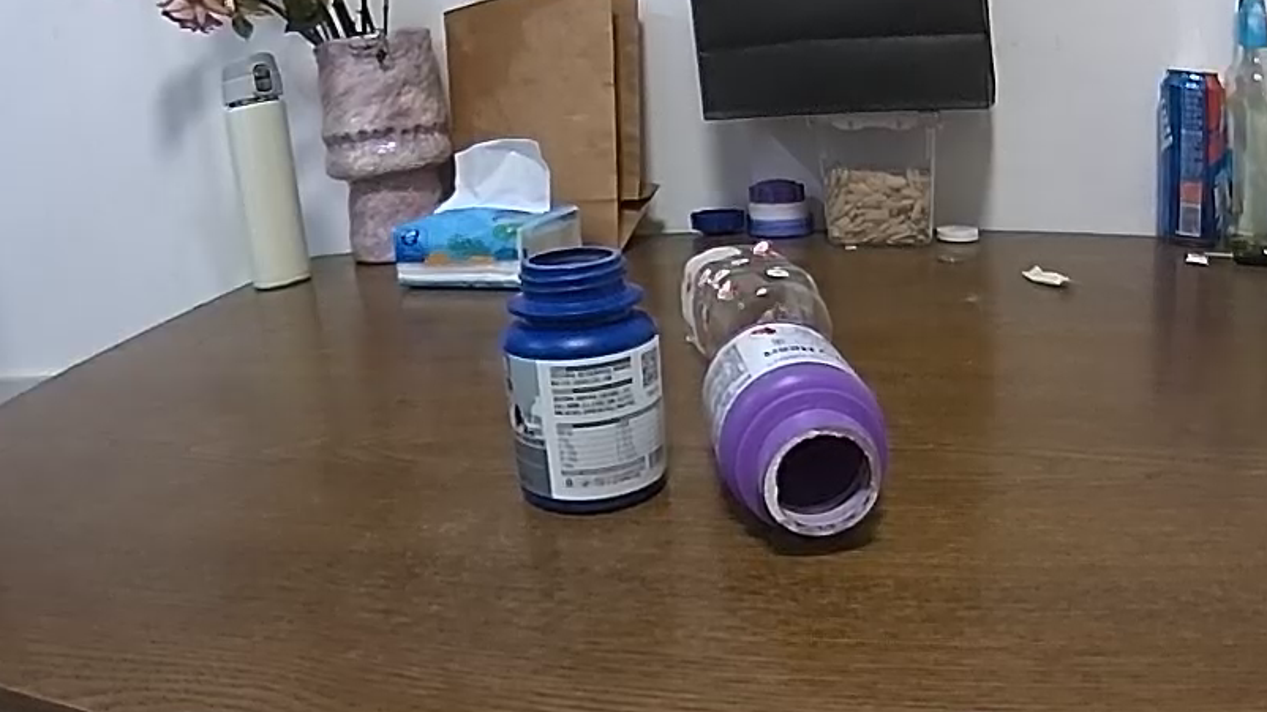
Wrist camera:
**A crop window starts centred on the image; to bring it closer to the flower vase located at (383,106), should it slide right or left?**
left

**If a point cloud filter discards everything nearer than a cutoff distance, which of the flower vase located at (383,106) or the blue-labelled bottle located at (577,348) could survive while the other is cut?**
the flower vase

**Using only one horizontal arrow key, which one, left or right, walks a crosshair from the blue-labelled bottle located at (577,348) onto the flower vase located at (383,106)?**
left

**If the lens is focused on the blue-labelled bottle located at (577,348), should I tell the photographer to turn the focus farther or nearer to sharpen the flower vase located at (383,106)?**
farther

